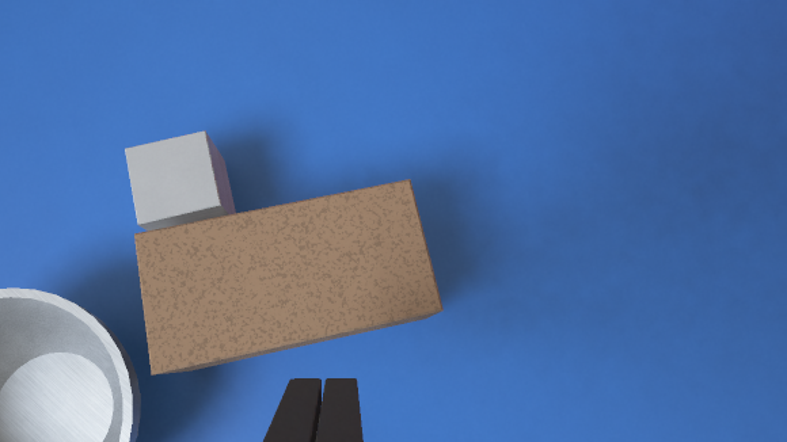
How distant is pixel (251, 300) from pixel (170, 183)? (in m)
0.054 m
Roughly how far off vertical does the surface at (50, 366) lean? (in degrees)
90 degrees
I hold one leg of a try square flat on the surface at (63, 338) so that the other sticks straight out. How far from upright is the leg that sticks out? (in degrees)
45 degrees
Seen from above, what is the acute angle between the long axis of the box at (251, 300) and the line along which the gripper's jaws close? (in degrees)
12 degrees
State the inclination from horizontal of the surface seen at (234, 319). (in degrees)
0 degrees
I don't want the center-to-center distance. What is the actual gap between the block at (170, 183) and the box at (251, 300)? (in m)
0.006 m
